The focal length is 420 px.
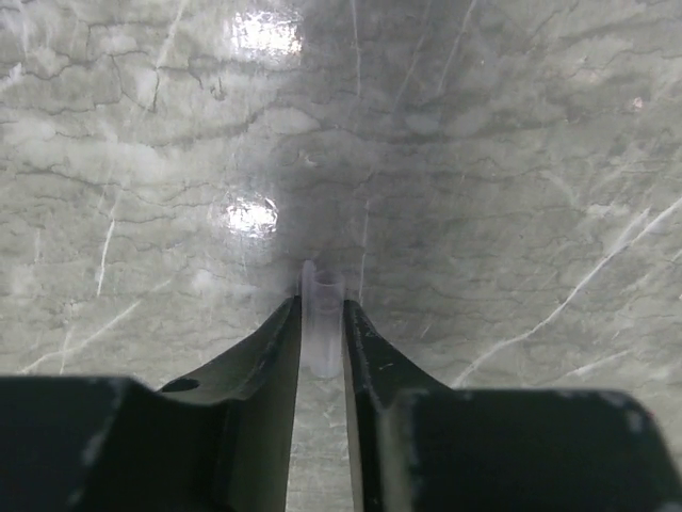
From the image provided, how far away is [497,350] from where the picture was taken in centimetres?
16.0

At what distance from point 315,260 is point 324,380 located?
0.053m

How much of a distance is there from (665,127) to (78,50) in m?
0.174

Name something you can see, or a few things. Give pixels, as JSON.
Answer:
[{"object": "small see-through tube", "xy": [321, 286]}]

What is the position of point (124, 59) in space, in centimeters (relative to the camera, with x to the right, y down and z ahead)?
(-6.2, -5.7, 11.9)

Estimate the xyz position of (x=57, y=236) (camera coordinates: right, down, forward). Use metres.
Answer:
(-0.098, -0.008, 0.143)

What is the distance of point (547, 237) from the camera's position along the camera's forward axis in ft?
0.459

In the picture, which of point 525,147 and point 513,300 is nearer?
point 525,147

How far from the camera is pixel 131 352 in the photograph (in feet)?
0.536

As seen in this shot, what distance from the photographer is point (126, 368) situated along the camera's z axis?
0.548 feet

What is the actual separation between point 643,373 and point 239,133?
0.177 m

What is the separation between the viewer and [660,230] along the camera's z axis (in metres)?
0.138

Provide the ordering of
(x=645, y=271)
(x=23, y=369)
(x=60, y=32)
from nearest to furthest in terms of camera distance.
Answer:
(x=60, y=32) → (x=645, y=271) → (x=23, y=369)

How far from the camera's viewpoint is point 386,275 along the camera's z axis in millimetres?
147

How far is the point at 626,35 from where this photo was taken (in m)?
0.114

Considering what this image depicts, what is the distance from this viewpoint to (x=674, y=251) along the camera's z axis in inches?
5.56

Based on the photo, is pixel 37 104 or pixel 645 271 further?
pixel 645 271

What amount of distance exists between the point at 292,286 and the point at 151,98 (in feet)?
0.244
